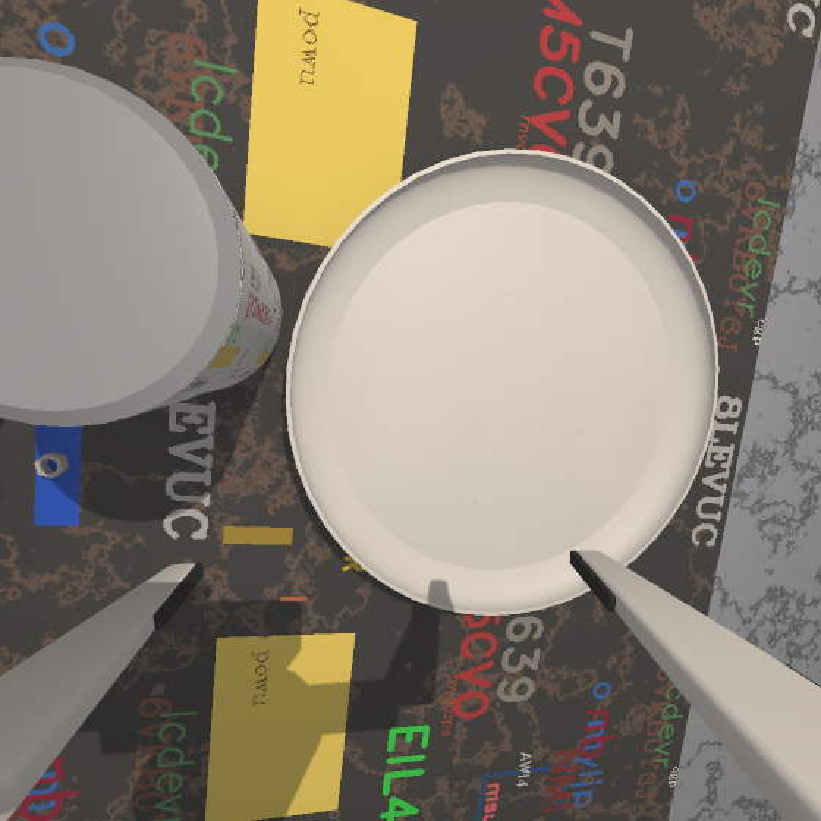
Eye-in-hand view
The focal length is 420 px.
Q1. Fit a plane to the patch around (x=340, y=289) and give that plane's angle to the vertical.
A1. ~65 deg

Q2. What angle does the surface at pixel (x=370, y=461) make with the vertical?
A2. ~90 deg

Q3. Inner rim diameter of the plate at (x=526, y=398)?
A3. ~9.1 in

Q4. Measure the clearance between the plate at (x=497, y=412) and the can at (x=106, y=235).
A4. ~0.3 in

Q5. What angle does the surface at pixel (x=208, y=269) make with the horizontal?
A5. ~0 deg

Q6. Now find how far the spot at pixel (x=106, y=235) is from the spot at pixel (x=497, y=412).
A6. ~7.1 in

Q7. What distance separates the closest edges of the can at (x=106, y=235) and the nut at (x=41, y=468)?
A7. ~2.0 in

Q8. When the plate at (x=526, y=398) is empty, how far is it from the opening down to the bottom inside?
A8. ~0.5 in

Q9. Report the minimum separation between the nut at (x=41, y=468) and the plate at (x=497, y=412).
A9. ~3.9 in

